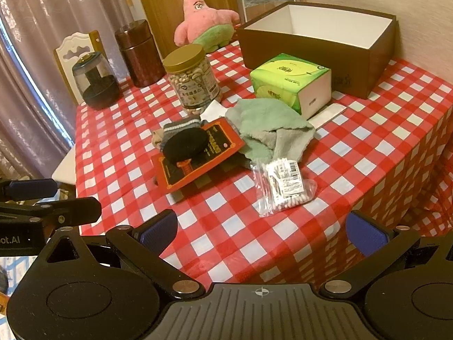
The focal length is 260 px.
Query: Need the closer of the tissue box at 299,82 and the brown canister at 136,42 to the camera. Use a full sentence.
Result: Of the brown canister at 136,42 and the tissue box at 299,82, the one nearer the lens is the tissue box.
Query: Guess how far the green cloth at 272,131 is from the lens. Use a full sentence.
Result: From the viewpoint of this photo, the green cloth at 272,131 is 43.3 centimetres away.
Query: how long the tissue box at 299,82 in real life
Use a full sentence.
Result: The actual length of the tissue box at 299,82 is close to 15.9 centimetres.
